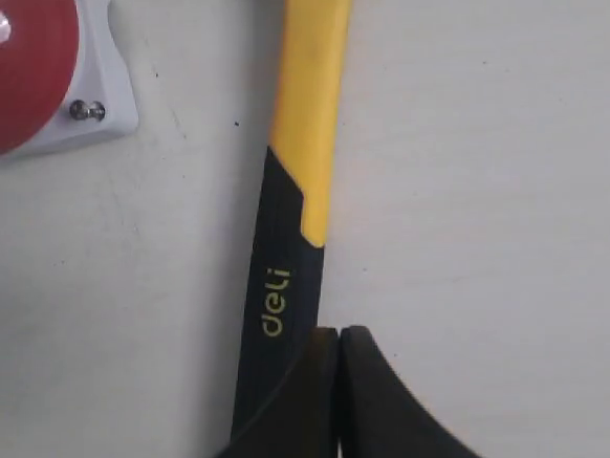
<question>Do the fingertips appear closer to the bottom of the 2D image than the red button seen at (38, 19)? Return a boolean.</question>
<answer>true</answer>
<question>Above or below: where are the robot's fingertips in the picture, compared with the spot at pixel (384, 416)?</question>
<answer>above</answer>
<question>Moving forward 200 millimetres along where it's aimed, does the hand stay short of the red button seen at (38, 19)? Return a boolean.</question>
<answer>false</answer>
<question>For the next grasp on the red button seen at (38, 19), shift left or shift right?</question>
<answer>left</answer>
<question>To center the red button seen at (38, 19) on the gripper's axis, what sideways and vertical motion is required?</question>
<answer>left 103 millimetres and up 76 millimetres</answer>
